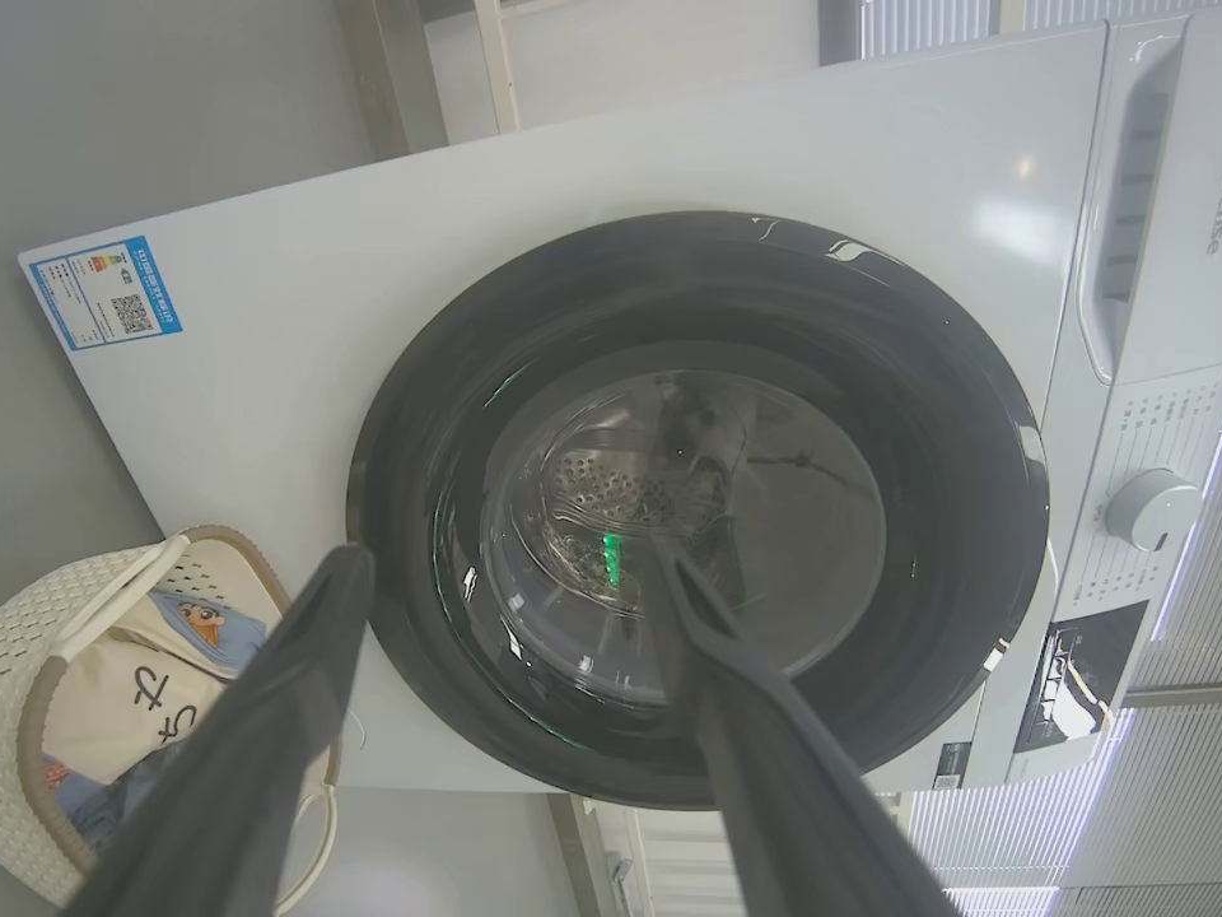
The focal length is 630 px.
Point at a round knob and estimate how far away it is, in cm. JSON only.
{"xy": [1147, 510], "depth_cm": 42.3}
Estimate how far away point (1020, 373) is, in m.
0.398
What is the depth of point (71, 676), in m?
0.430
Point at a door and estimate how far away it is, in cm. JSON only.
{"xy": [702, 280], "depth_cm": 35.8}
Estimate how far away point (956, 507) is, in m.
0.398
